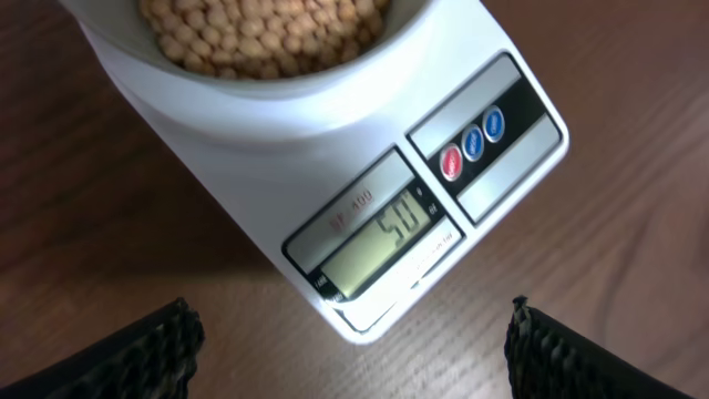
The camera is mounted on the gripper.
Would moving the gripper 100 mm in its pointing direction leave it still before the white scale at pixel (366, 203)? No.
